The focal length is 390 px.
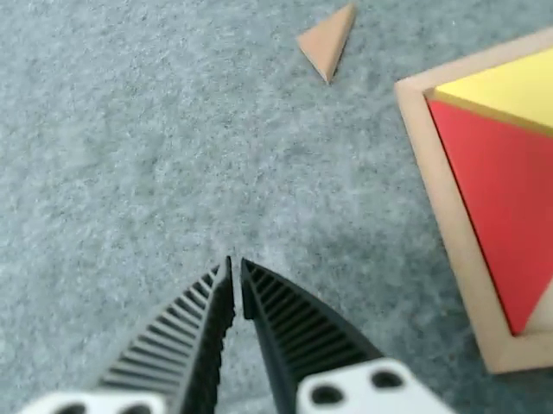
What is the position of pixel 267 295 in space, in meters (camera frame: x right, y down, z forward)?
(-0.002, 0.024, 0.110)

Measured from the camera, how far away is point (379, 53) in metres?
0.20

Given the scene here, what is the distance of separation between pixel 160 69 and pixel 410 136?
0.17 meters

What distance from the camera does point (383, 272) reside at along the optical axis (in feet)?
0.53

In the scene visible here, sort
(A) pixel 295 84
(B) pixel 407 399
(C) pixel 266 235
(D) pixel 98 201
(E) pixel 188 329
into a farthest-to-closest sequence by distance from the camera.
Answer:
(D) pixel 98 201 → (A) pixel 295 84 → (C) pixel 266 235 → (E) pixel 188 329 → (B) pixel 407 399

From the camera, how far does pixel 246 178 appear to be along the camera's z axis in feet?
0.66

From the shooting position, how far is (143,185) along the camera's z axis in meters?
0.23

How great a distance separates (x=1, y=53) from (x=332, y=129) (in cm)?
33.5

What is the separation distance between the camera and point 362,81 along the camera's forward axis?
19.4 cm

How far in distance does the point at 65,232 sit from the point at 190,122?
0.10 metres

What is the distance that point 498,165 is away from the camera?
15.1 centimetres

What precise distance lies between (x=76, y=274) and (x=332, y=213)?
0.499 feet

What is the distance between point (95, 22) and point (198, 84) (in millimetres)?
136

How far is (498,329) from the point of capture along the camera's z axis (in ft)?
0.44

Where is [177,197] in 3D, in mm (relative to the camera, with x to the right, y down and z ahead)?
(-54, -7, 215)

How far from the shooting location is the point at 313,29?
209 millimetres

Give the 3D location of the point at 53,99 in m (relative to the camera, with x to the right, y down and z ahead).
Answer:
(-0.167, -0.083, 0.294)

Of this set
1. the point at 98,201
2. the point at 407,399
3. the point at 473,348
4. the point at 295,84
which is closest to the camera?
the point at 407,399

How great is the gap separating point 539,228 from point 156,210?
0.18 metres

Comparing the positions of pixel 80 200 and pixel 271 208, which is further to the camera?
pixel 80 200

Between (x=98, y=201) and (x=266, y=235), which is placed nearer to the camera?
(x=266, y=235)

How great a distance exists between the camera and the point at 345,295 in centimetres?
16.3

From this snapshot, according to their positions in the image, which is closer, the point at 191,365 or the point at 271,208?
the point at 191,365
